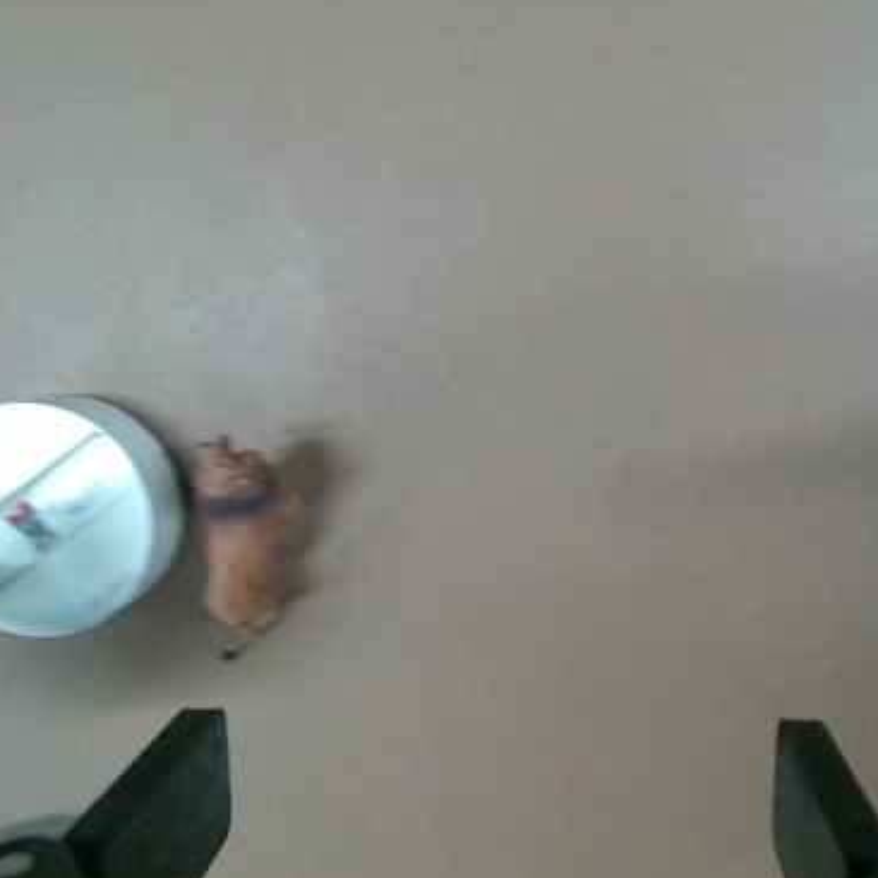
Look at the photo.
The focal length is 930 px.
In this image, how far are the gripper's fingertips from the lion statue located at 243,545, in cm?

29.5 centimetres

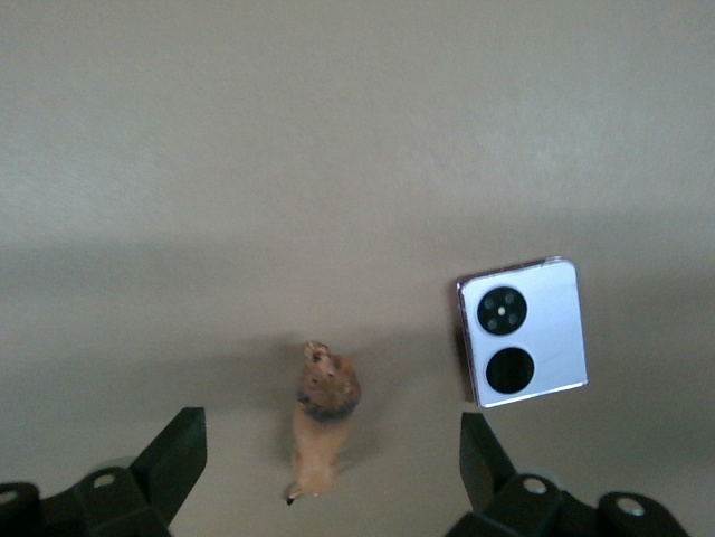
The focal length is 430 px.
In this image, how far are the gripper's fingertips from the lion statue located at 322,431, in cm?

6.4 centimetres

